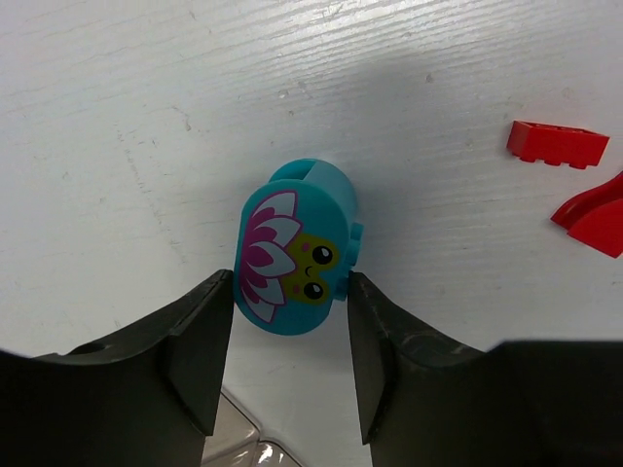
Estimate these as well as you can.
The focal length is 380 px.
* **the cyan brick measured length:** 6.9 centimeters
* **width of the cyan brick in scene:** 4.3 centimeters
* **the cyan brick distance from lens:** 13.3 centimeters
